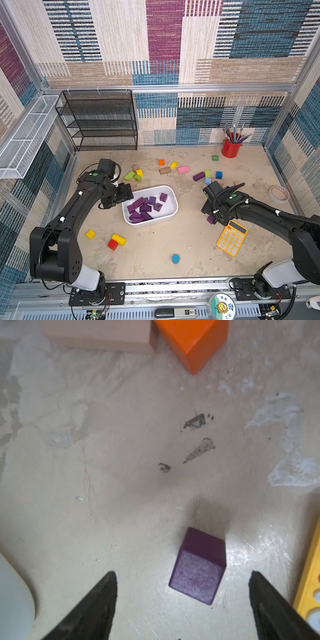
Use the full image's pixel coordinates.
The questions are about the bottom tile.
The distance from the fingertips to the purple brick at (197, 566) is 1.9 centimetres.
